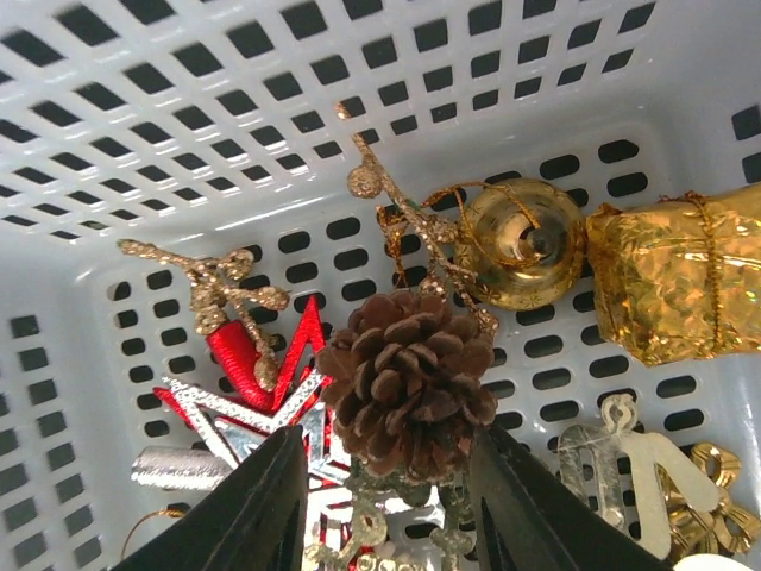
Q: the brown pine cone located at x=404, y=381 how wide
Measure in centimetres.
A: About 3.7 cm
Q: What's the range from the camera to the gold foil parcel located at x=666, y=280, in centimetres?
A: About 9.4 cm
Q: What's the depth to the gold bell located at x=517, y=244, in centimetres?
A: About 10.6 cm
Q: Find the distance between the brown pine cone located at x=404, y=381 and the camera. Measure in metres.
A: About 0.101 m
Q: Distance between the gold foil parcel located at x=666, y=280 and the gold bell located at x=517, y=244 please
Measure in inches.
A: About 1.2 in
